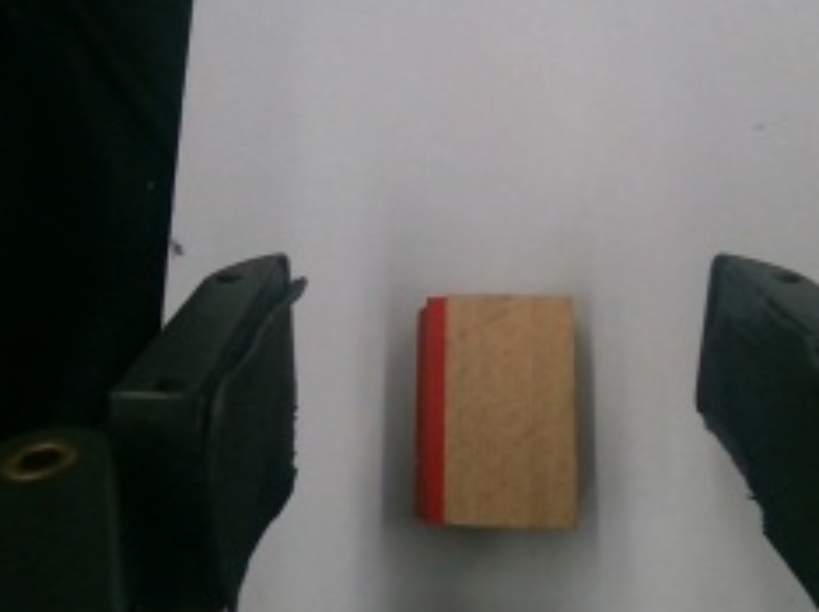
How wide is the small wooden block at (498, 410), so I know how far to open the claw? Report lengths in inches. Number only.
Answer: 1.0
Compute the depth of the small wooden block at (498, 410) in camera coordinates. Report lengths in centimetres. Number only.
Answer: 11.8
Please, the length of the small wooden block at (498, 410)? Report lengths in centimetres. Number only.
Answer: 3.5
